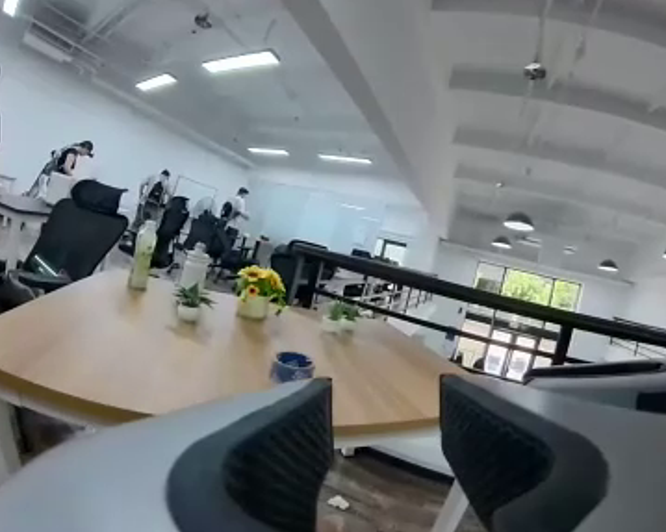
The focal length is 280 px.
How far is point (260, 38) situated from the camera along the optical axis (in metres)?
3.137

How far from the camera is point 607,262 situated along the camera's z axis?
4280 millimetres

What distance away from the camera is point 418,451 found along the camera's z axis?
1379 millimetres

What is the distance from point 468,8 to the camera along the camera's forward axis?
1774 millimetres

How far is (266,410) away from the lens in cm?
8.2

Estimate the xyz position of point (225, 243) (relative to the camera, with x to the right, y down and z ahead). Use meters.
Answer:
(-1.680, -0.330, 4.353)

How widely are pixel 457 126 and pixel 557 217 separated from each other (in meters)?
3.041

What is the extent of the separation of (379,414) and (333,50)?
1.788 meters

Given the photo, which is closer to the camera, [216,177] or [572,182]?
[572,182]

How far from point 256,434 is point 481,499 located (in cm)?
6.6

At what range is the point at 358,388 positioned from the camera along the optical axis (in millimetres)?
615

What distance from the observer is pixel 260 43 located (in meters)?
3.257

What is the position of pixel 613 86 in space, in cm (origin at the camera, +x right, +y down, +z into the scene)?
(324.0, -215.2, 190.0)

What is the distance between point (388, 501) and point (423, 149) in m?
3.337

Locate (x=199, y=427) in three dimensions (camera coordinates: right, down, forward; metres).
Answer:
(-0.038, 0.044, 0.072)

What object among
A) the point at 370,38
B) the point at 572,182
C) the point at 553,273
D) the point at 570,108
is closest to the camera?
the point at 370,38

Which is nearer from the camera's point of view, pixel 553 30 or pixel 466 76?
pixel 553 30

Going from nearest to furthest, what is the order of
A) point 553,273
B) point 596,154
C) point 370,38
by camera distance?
point 370,38
point 596,154
point 553,273

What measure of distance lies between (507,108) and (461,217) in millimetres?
2733

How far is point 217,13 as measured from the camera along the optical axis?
9.091 ft

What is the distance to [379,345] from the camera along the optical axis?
0.953 m

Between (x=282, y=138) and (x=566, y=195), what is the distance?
6096 millimetres

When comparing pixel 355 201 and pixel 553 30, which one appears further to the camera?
pixel 355 201
